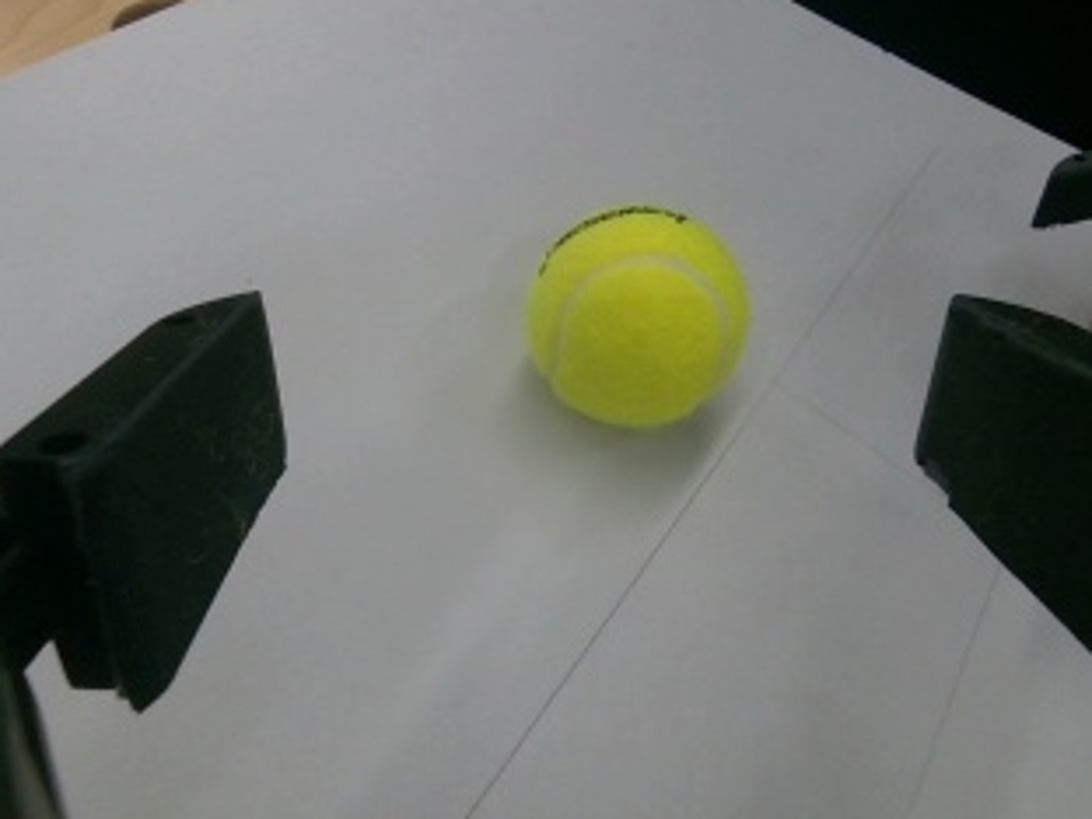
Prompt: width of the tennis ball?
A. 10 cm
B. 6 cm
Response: B

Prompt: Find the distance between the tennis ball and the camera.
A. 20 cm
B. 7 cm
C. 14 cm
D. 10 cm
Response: A

